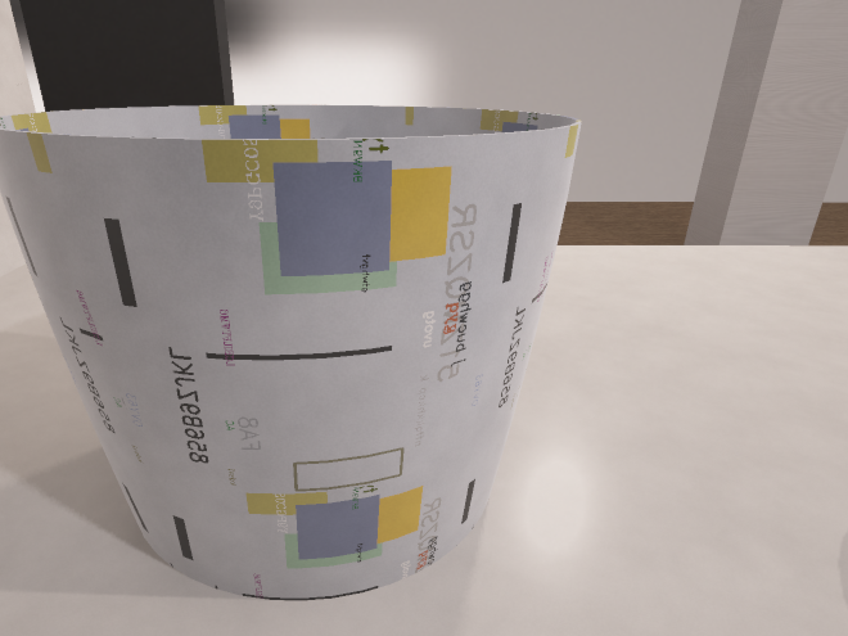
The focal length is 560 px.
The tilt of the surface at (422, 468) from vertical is 7°.
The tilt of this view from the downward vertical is 68°.
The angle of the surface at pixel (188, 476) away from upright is 7°.
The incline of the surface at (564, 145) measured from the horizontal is 87°.
